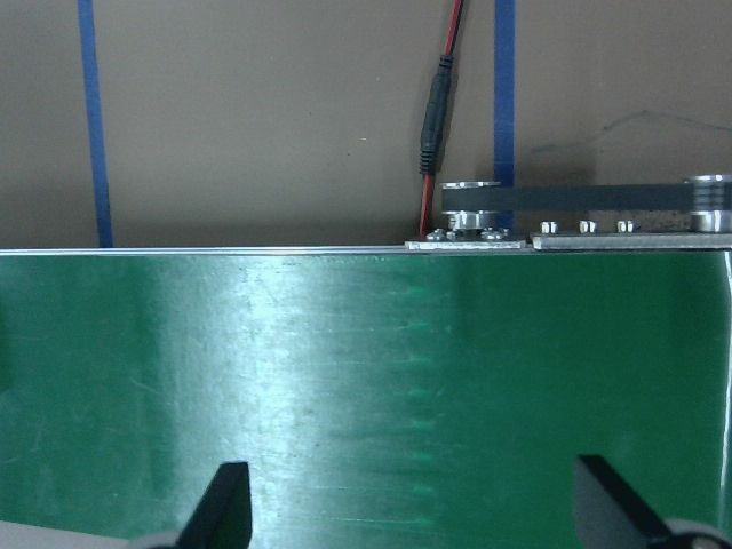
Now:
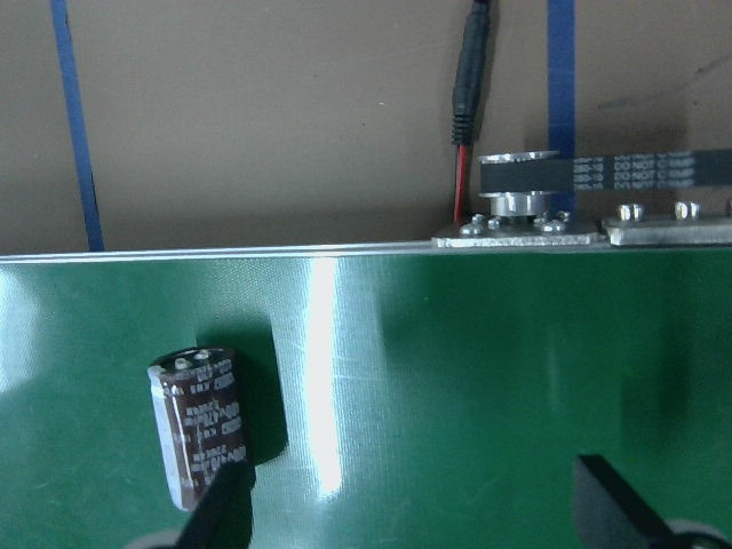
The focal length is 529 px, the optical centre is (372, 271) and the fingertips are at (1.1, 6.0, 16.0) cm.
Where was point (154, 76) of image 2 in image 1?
[170, 104]
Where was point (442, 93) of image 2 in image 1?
[412, 134]
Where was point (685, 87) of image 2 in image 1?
[595, 139]
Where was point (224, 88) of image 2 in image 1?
[231, 119]
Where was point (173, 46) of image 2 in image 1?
[188, 82]
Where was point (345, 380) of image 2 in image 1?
[332, 363]
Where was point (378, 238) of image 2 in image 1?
[361, 242]
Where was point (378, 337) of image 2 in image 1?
[359, 323]
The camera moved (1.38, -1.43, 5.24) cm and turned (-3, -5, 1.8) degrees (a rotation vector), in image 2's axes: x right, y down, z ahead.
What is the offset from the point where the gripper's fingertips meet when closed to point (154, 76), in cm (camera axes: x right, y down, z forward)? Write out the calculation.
In image 1: (170, 104)
Lens distortion: small
Corrected for the turn = (170, 104) rotated by (3, 5, -1.8) degrees = (213, 84)
Shift in x = 213 − 154 = 59 px
Pixels from centre = 213 − 372 = -159 px
Depth = (focal length × move right − pixels from centre × move ahead) ÷ shift = (529 × 1.38 − (-159) × 5.24) ÷ 59 = (730.02 − (-833.16)) ÷ 59 = 1563.18 ÷ 59 = 26.5 cm
Right of the camera = (x − centre x) × depth ÷ focal length = (154 − 372) × 26.5 ÷ 529 = -10.9 cm
Down from the camera = (y − centre y) × depth ÷ focal length = (76 − 271) × 26.5 ÷ 529 = -9.8 cm
From the fingertips = (right, down, depth) − fingertips = (-10.9, -9.8, 26.5) − (1.1, 6.0, 16.0) = (-12.0, -15.8, 10.5) cm
Between the fingers? no
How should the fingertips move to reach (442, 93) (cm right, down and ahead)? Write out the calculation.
In image 1: (412, 134)
Lens distortion: small
Corrected for the turn = (412, 134) rotated by (3, 5, -1.8) degrees = (455, 100)
Shift in x = 455 − 442 = 13 px
Pixels from centre = 455 − 372 = 83 px
Depth = (focal length × move right − pixels from centre × move ahead) ÷ shift = (529 × 1.38 − 83 × 5.24) ÷ 13 = (730.02 − 434.92) ÷ 13 = 295.1 ÷ 13 = 22.7 cm
Right of the camera = (x − centre x) × depth ÷ focal length = (442 − 372) × 22.7 ÷ 529 = 3.0 cm
Down from the camera = (y − centre y) × depth ÷ focal length = (93 − 271) × 22.7 ÷ 529 = -7.6 cm
From the fingertips = (right, down, depth) − fingertips = (3.0, -7.6, 22.7) − (1.1, 6.0, 16.0) = (1.9, -13.6, 6.7) cm
Between the fingers? no
